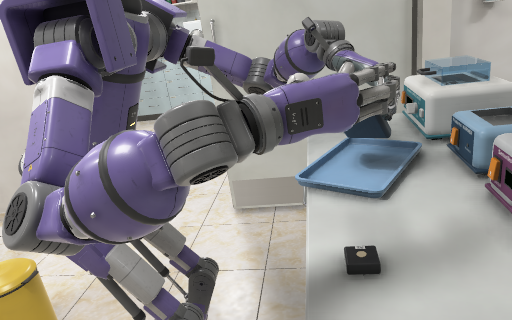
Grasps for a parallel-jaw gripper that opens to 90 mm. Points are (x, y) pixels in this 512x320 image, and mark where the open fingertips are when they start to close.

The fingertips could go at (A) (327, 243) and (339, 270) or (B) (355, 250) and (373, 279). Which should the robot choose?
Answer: B

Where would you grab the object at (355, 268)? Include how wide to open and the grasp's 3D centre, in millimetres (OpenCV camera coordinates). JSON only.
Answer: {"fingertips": [[336, 264], [388, 262]], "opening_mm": 62, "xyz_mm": [131, 128, 467]}

